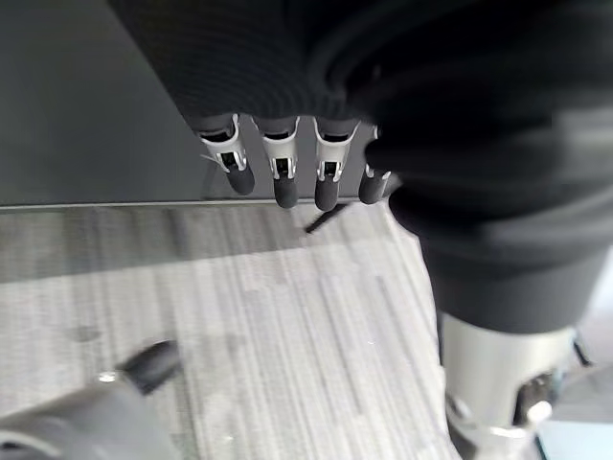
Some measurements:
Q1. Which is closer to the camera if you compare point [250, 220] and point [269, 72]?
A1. point [269, 72]

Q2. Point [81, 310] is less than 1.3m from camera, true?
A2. yes

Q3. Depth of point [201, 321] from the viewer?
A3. 0.647m

